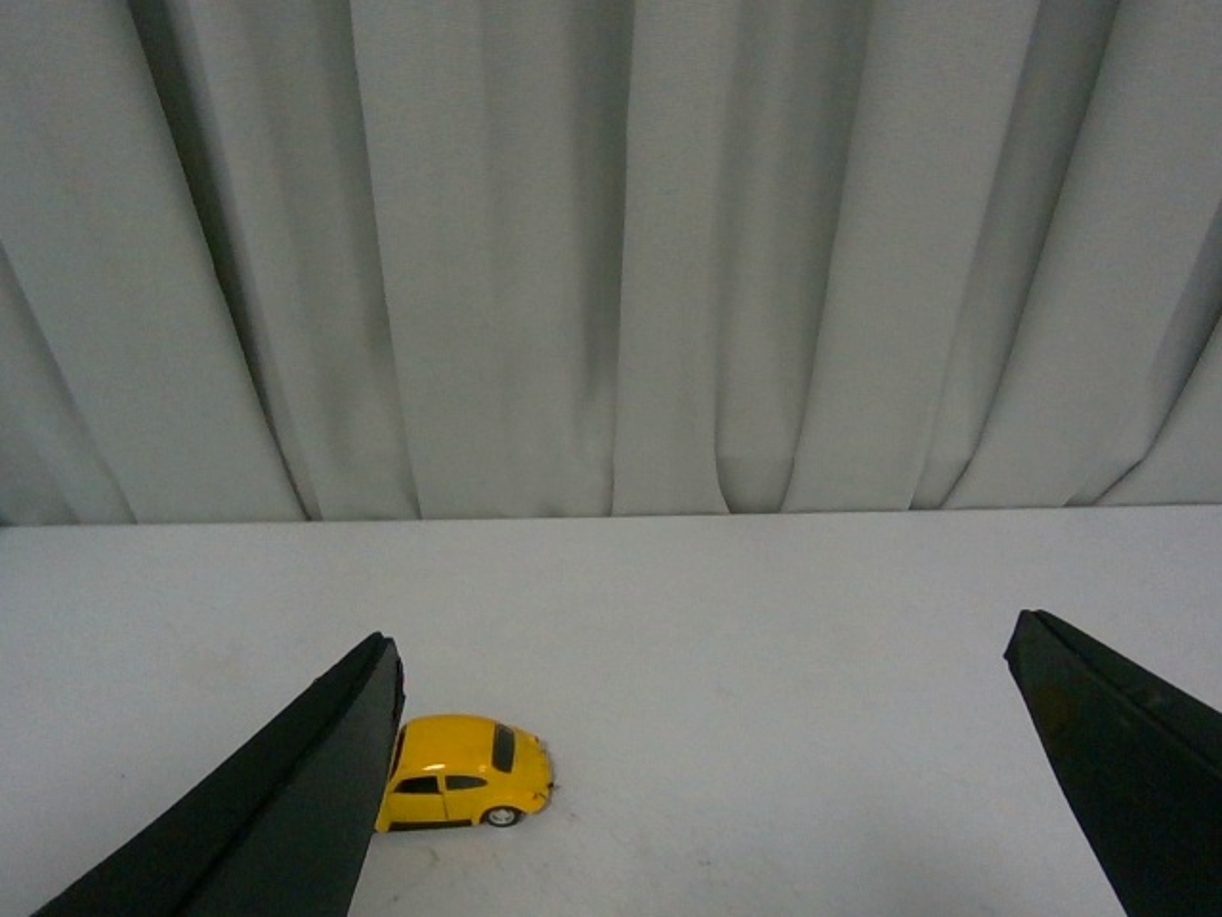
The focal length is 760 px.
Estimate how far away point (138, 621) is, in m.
0.494
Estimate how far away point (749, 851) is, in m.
0.356
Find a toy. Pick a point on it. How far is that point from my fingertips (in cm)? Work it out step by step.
Where the fingertips would meet: pixel (671, 638), depth ≈ 10.0 cm
Toy: pixel (464, 768), depth ≈ 34.4 cm
Ahead = object depth - fingertip depth = 34.4 - 10.0 = 24.4 cm
Right of the fingertips ≈ -7.4 cm
Down from the fingertips ≈ 11.4 cm
Total distance = √(ahead² + right² + down²) = √(24.4² + (-7.4)² + 11.4²) = 27.9 cm
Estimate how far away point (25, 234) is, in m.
0.439
